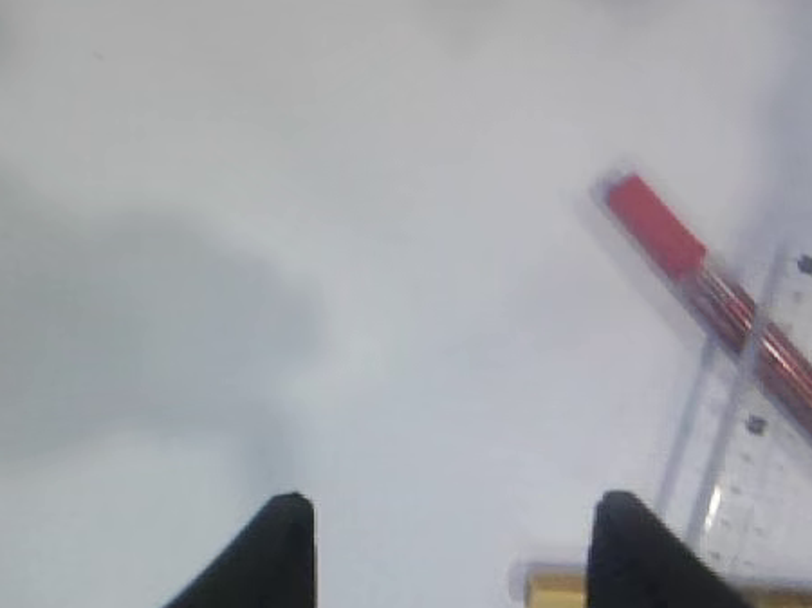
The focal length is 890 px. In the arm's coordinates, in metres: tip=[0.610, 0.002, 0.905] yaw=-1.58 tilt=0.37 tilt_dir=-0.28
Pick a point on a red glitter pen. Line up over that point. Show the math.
Red glitter pen: at (722, 305)
Going straight down, the gripper lands at: (399, 421)
Error right in the image ~ 0.094 m
Error up in the image ~ 0.035 m
Image right, in the arm's axes = (cos(yaw), sin(yaw)) = (cos(-1.58), sin(-1.58)) = (-0.009, -1.000)
Image up, in the arm's axes = (-sin(yaw), cos(yaw)) = (1.000, -0.009)
Move = error right * image right + error up * image up = 0.094 * (-0.009, -1.000) + 0.035 * (1.000, -0.009) = (0.034, -0.094) m
Target = tip + move = (0.610, 0.002) + (0.034, -0.094) = (0.644, -0.092) m
Length of the move = sqrt(0.034**2 + (-0.094)**2) = 0.100 m
Lined up before the move (within 0.02 m)? 0.100 >= 0.02, so no
